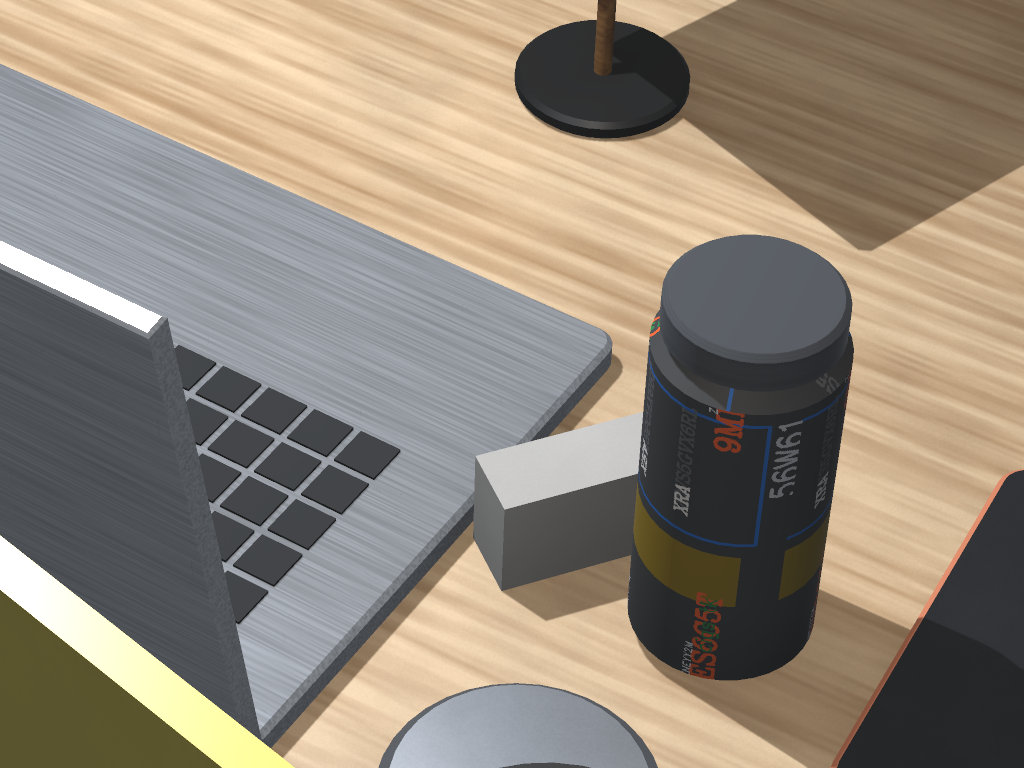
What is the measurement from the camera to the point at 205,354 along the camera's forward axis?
1.020 metres

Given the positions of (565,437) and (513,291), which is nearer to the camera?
(565,437)

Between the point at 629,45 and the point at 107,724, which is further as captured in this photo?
the point at 629,45

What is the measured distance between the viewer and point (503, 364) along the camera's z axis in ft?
3.349

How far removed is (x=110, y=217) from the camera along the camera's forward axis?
1.071m

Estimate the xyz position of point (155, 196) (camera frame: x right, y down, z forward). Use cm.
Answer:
(-13.0, -6.8, 108.0)

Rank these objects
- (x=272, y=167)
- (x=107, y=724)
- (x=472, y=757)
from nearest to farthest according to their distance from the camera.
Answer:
1. (x=107, y=724)
2. (x=472, y=757)
3. (x=272, y=167)

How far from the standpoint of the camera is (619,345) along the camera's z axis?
1047 mm

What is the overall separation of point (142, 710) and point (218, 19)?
0.579 meters

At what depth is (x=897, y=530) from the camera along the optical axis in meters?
0.986

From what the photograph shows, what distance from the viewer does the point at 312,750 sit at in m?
0.912

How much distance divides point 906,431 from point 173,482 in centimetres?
32.3

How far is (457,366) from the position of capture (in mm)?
1020

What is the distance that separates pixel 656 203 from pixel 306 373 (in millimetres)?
165

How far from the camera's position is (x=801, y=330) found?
84.4cm

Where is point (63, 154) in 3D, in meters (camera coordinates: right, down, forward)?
(-0.166, -0.085, 1.095)

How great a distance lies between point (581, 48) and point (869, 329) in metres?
0.181
